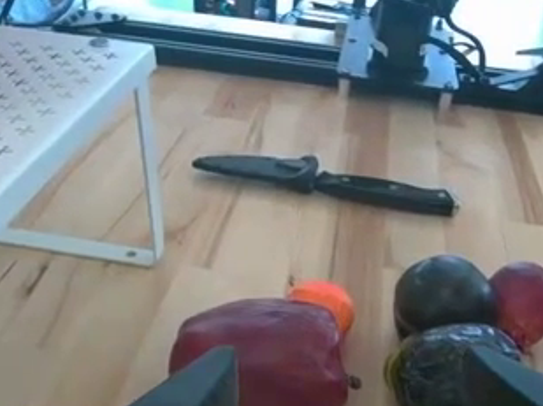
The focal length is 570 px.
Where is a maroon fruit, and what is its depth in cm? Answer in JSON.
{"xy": [278, 331], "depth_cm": 25.8}
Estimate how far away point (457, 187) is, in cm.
47.2
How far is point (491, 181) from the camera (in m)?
0.484
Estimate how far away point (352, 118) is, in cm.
55.5
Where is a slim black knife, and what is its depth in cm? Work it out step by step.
Location: (294, 173)
Opposite edges: (209, 156), (456, 201)
Apparent size = √((456 − 209)² + (201 − 156)²) = 251 px
True size ≈ 19.6 cm
Depth = focal length × true size ÷ apparent size = 570 × 19.6 ÷ 251 = 44.5 cm
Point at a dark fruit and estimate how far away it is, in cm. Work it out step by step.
Location: (441, 292)
Opposite edges: (393, 300), (489, 286)
Apparent size = √((489 − 393)² + (300 − 286)²) = 97 px
True size ≈ 5.1 cm
Depth = focal length × true size ÷ apparent size = 570 × 5.1 ÷ 97 = 30.0 cm
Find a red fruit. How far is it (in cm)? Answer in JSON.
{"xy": [524, 285], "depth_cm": 31.8}
